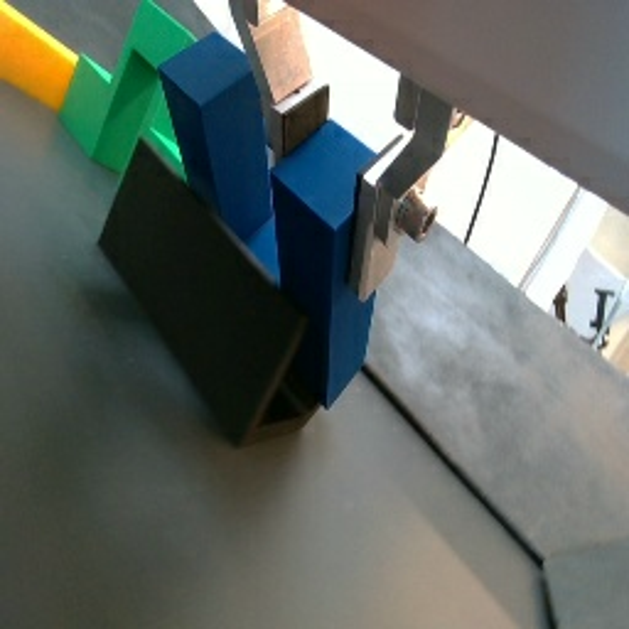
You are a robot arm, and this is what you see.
### What's the z-distance of the spot at pixel (586,426) from the camera?
1) 35.5 centimetres
2) 74.4 centimetres
1

### In this image, which is closer: the spot at pixel (261,581) or the spot at pixel (401,340)?
1) the spot at pixel (261,581)
2) the spot at pixel (401,340)
1

### Is distance camera to the spot at pixel (190,72) smaller than 31 centimetres?
1) No
2) Yes
2

### Find which of the spot at pixel (615,377) and the spot at pixel (57,445) lies farther from the camera.
1) the spot at pixel (57,445)
2) the spot at pixel (615,377)
2

### What depth would a depth sensor at the camera report for the spot at pixel (99,389)?
1) 7.5 centimetres
2) 12.7 centimetres
3) 21.4 centimetres
4) 36.0 centimetres
2

### Please determine how far apart the spot at pixel (401,340) and the spot at pixel (615,377) are.
1) 37.4 centimetres
2) 21.4 centimetres
2

